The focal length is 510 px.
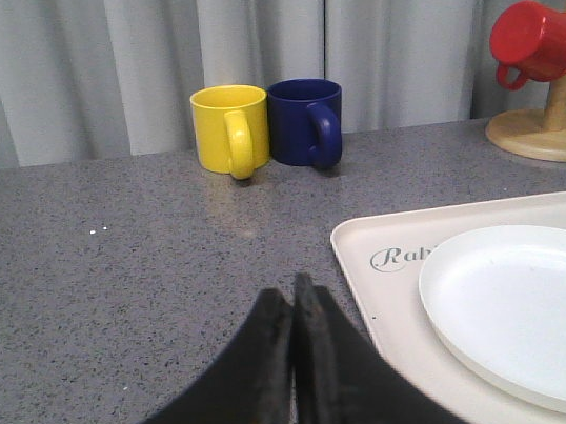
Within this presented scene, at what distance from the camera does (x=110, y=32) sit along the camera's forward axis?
23.31 inches

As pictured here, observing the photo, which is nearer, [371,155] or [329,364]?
[329,364]

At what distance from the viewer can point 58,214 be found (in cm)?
54.3

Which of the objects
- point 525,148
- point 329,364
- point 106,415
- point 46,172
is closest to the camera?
point 329,364

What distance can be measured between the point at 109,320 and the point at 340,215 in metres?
0.232

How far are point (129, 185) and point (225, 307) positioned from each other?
0.259 meters

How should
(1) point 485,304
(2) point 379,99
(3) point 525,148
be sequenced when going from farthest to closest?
(2) point 379,99
(3) point 525,148
(1) point 485,304

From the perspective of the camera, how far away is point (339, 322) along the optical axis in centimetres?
10.0

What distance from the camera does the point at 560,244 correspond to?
415 mm

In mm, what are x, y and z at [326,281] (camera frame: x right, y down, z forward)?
(35, 56, 416)

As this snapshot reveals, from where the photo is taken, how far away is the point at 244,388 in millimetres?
76

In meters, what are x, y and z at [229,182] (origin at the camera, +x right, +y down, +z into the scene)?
(-0.060, -0.033, 0.583)

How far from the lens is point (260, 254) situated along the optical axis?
17.94 inches

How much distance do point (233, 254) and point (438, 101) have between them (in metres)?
0.388

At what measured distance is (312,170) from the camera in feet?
1.958

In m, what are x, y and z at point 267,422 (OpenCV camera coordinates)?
(-0.002, 0.028, 0.071)

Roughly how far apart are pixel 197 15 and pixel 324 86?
17.3cm

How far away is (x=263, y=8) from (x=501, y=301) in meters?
0.437

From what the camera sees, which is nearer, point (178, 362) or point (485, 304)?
point (178, 362)

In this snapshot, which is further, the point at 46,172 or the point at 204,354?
the point at 46,172

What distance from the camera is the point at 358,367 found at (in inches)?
3.24

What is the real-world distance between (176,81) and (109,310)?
34.4cm

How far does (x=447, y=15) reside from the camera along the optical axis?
0.630m
